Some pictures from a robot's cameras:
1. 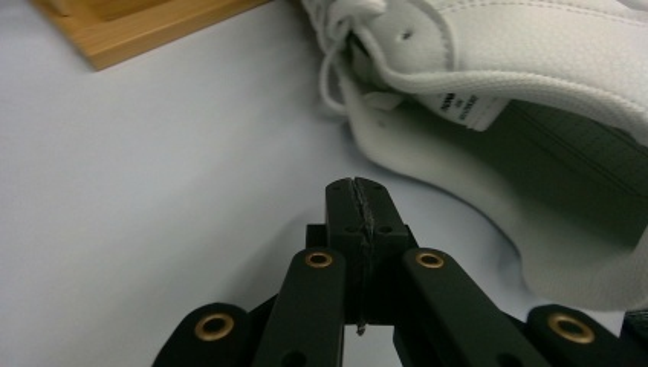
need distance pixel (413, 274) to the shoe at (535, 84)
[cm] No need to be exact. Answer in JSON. {"estimate_cm": 9}
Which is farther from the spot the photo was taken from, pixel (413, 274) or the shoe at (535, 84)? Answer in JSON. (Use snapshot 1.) {"estimate": "shoe at (535, 84)"}
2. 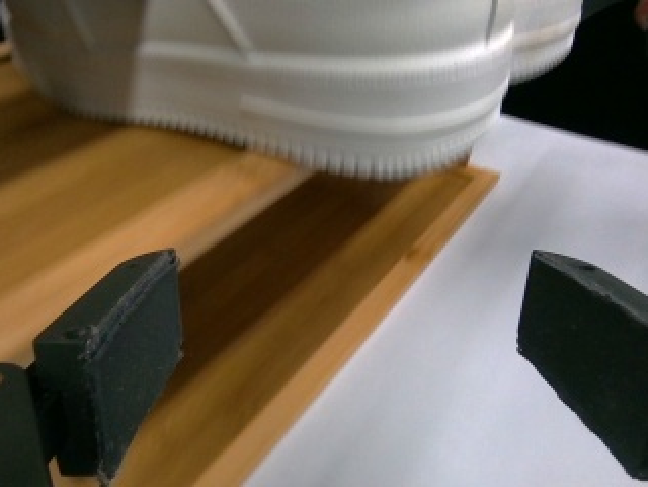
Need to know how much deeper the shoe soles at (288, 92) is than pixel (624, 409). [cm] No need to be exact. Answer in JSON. {"estimate_cm": 8}
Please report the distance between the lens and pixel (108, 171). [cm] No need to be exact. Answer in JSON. {"estimate_cm": 17}
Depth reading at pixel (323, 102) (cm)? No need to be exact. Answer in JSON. {"estimate_cm": 15}
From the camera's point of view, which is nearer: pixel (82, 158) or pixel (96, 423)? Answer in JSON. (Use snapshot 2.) {"estimate": "pixel (96, 423)"}
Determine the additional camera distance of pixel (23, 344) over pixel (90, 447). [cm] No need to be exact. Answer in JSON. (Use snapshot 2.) {"estimate_cm": 4}
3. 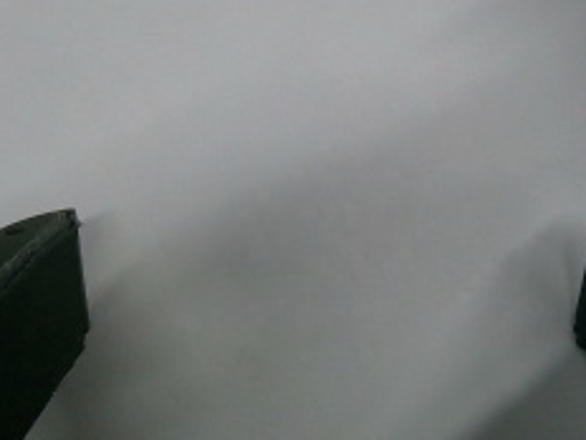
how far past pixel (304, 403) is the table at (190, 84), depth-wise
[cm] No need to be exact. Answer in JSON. {"estimate_cm": 3}
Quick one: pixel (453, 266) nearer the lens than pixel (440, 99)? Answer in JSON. {"estimate": true}
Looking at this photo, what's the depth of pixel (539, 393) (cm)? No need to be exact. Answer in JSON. {"estimate_cm": 10}
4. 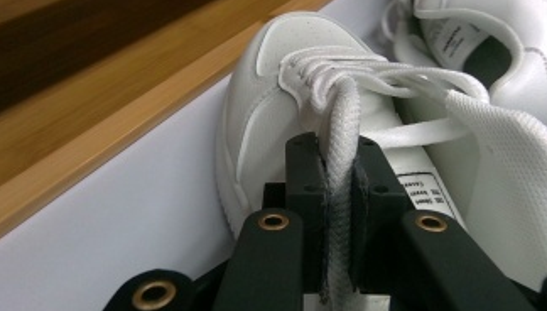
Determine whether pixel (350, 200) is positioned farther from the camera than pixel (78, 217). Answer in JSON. {"estimate": false}
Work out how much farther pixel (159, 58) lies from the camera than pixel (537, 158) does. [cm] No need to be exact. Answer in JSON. {"estimate_cm": 19}
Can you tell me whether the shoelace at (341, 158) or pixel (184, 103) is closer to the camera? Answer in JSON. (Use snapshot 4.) {"estimate": "shoelace at (341, 158)"}
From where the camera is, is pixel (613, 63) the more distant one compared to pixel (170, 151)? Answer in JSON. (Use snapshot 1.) {"estimate": false}
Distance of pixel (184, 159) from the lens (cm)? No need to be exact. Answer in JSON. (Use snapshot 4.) {"estimate_cm": 23}
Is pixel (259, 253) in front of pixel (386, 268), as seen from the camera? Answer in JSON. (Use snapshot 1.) {"estimate": false}
